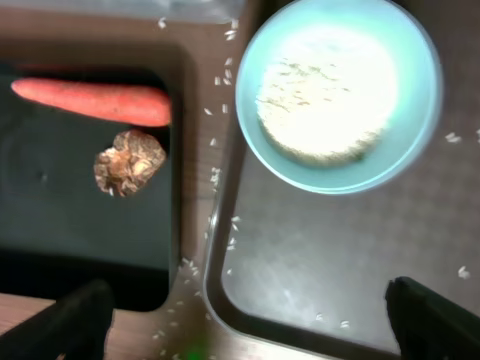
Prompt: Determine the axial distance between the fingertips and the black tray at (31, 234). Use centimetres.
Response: 17.3 cm

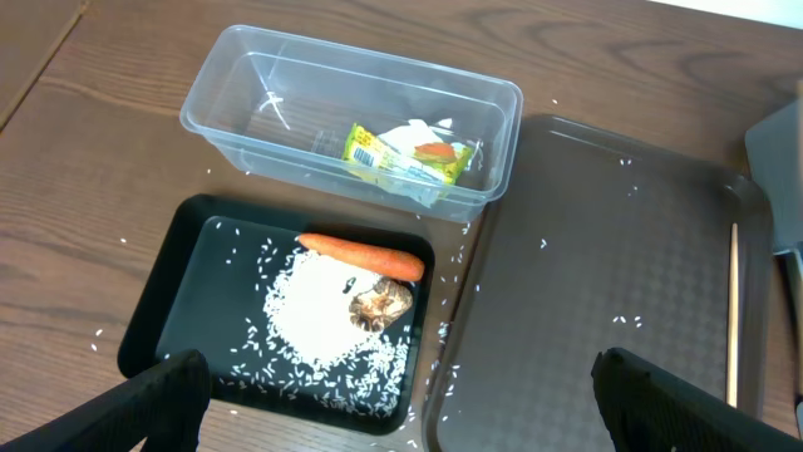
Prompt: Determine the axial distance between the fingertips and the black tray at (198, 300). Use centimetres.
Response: 27.2 cm

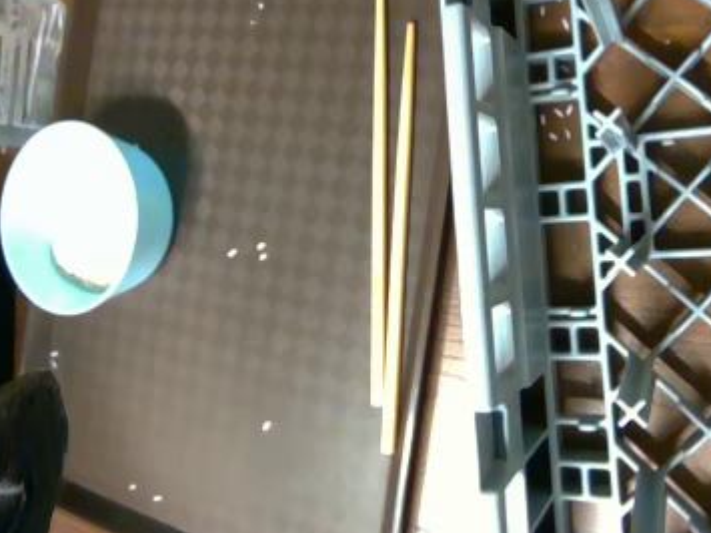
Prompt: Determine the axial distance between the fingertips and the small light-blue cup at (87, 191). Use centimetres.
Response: 32.4 cm

